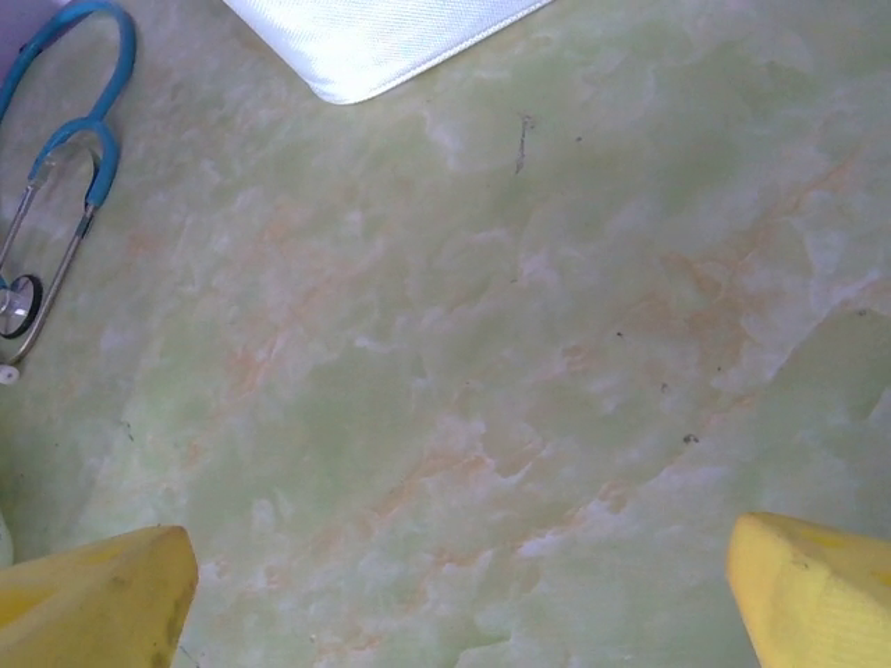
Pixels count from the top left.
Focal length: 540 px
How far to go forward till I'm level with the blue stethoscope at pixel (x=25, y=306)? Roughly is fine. Roughly 0.27 m.
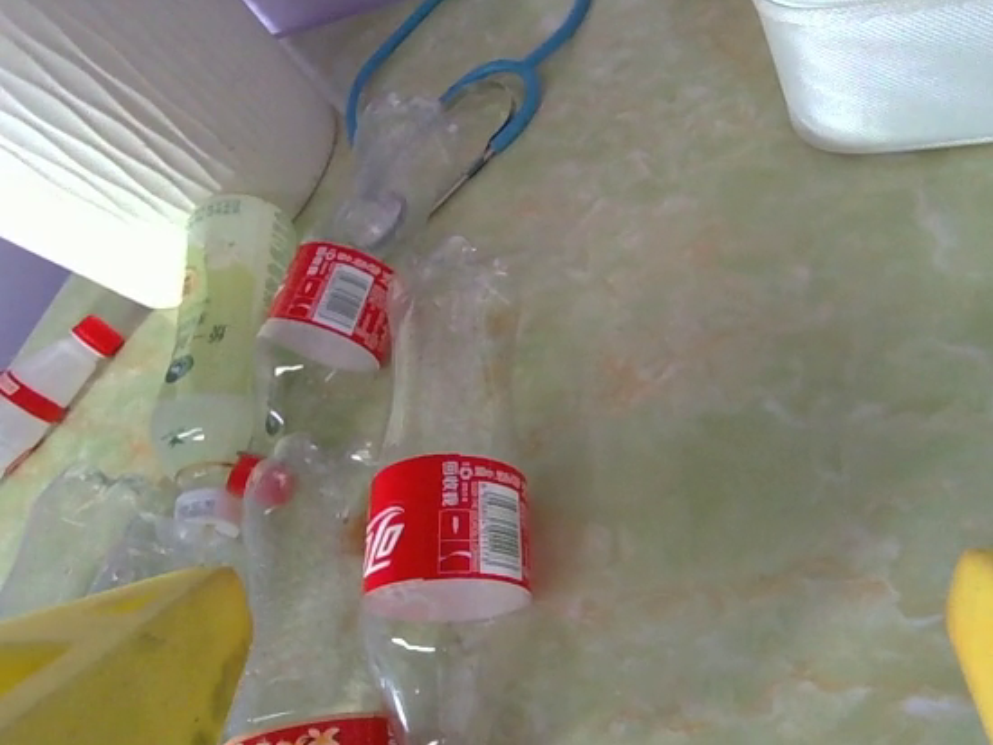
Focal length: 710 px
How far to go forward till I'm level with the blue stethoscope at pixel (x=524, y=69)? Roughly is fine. Roughly 0.41 m.
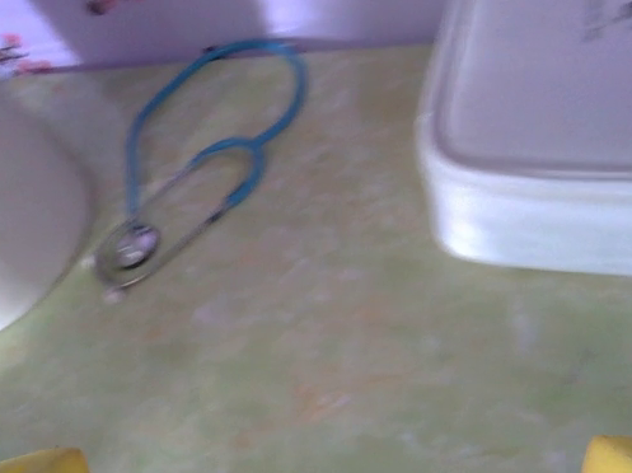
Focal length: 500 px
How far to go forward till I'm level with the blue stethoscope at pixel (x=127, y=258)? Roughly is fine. Roughly 0.33 m.
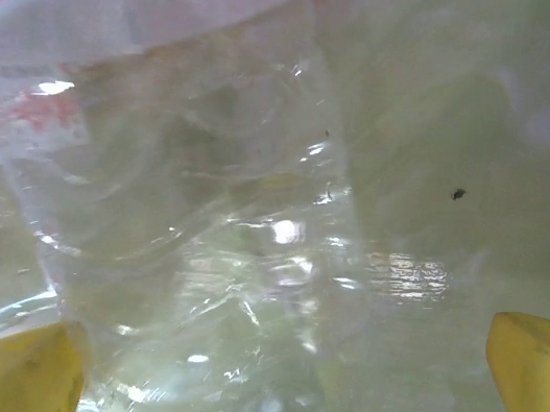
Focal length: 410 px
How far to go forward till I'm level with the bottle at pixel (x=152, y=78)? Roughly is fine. Roughly 0.06 m.
